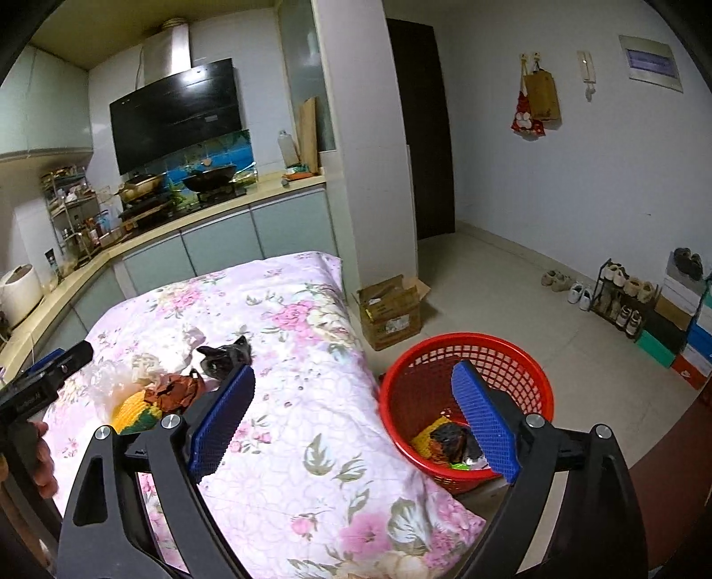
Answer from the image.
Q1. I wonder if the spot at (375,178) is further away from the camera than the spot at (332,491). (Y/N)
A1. Y

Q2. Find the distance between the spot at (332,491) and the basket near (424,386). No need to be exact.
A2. about 225 millimeters

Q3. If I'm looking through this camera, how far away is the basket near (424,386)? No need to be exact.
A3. about 376 millimeters

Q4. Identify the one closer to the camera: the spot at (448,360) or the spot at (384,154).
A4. the spot at (448,360)

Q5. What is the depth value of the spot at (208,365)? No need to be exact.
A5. about 300 millimeters

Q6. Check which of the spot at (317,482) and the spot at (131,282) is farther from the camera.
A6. the spot at (131,282)

